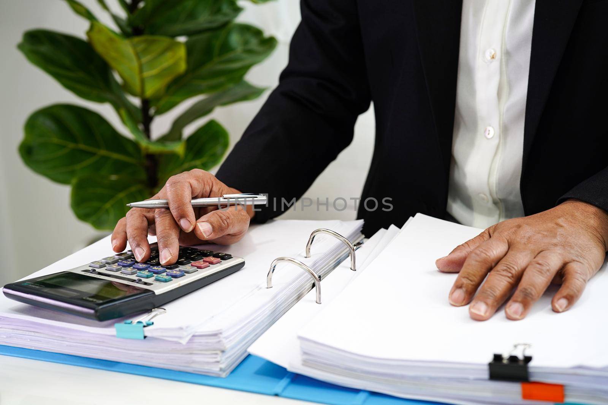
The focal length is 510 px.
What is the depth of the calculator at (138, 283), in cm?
54.3
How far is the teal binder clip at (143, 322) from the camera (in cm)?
47.6
